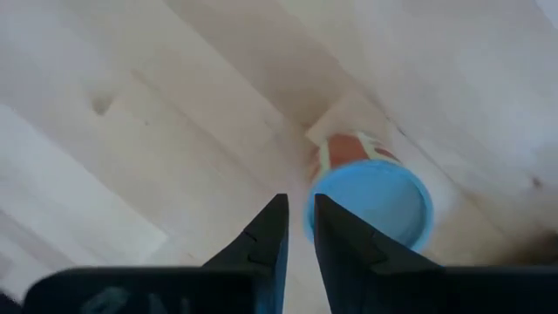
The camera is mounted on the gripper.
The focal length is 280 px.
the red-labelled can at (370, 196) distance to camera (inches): 5.6
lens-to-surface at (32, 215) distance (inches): 9.7
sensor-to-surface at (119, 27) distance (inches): 7.3
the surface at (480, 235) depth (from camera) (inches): 7.8
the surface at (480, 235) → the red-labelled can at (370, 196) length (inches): 4.6
